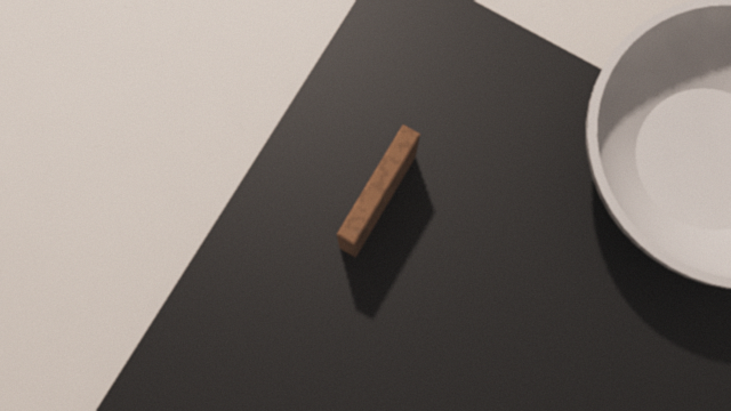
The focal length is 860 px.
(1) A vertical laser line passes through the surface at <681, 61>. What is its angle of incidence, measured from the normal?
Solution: About 38°
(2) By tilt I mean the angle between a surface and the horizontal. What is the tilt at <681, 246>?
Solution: About 40°
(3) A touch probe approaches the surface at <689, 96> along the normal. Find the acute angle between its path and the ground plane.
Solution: About 89°
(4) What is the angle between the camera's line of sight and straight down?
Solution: About 12°
